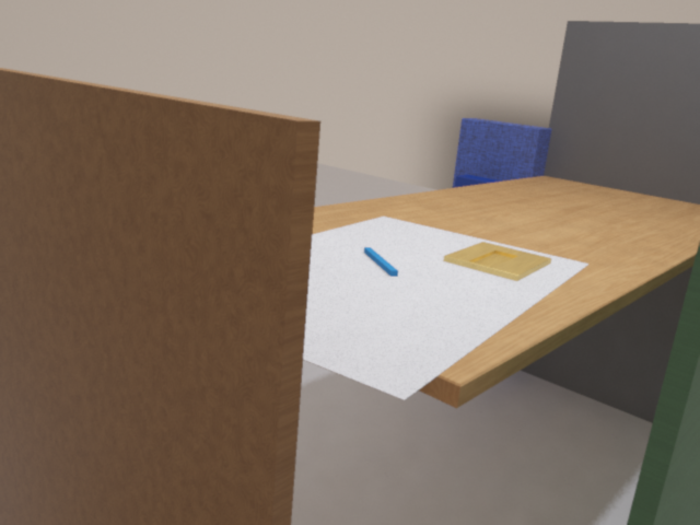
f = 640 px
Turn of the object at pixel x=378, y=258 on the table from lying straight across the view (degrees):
72
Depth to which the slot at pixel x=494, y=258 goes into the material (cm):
0.6
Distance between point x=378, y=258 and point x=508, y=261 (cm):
23.0
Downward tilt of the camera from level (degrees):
17
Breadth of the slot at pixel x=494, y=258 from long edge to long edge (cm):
4.5
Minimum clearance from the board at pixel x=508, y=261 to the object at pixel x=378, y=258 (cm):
11.6
